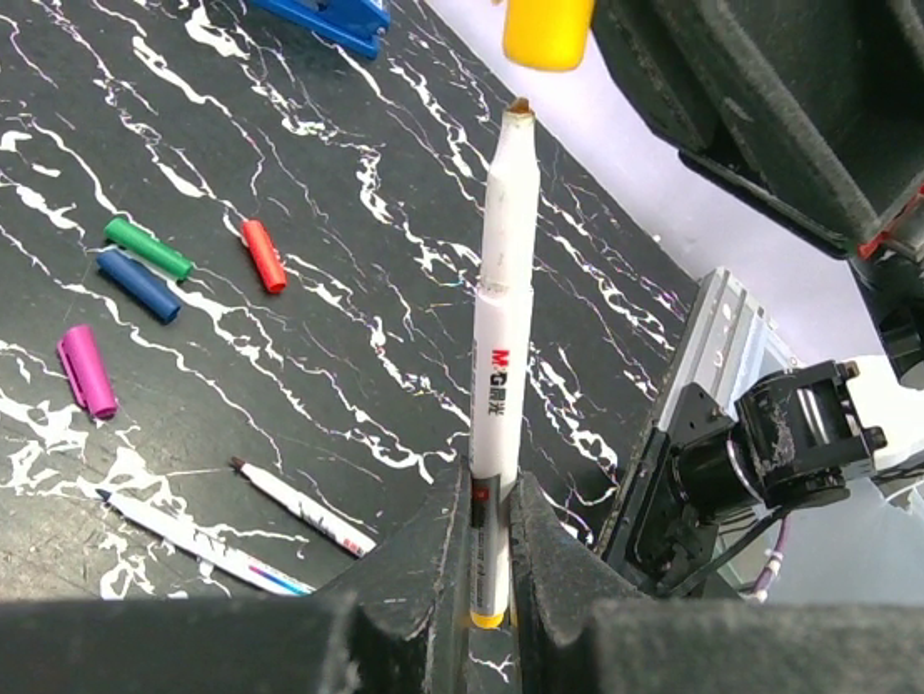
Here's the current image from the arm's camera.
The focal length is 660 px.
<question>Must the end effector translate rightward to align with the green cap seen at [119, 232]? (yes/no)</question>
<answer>no</answer>
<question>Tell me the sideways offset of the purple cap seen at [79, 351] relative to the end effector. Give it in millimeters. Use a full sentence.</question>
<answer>The lateral move that lines the hand up with the purple cap seen at [79, 351] is 187 millimeters to the left.</answer>
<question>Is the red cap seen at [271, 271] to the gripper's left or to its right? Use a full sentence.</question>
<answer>Horizontally, the red cap seen at [271, 271] is offset from the gripper to the left.</answer>
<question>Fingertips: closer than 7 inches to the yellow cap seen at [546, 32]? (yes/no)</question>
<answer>yes</answer>
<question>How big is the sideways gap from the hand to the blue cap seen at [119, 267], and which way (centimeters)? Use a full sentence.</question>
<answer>Compared with the fingertips, the blue cap seen at [119, 267] sits off to the side by 18.6 centimeters to the left.</answer>
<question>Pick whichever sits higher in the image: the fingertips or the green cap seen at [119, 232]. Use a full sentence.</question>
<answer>In the image, the green cap seen at [119, 232] appears higher than the fingertips.</answer>
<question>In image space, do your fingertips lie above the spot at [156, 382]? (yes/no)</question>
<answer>No.</answer>
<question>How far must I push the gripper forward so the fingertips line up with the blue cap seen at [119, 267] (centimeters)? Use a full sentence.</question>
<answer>In the gripper's forward direction, the gap from the tips to the blue cap seen at [119, 267] measures 17.3 centimeters.</answer>
